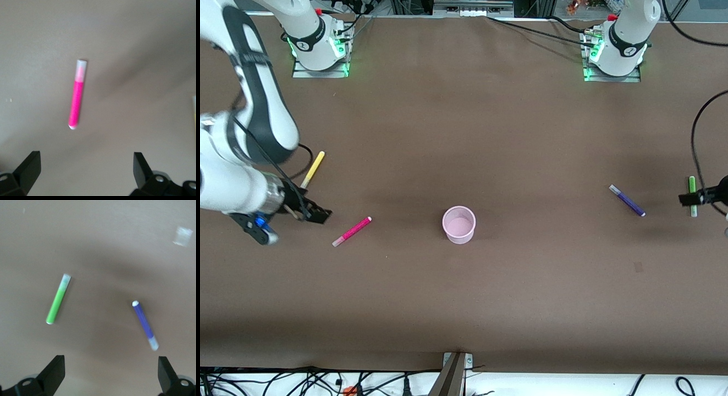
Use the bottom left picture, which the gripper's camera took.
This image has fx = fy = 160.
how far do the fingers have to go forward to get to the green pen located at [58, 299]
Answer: It's 0.199 meters.
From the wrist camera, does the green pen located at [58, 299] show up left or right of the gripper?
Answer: My answer: left.
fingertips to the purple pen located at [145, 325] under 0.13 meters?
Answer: No
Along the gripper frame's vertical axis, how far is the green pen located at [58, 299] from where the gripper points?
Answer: Roughly 0.046 meters up.
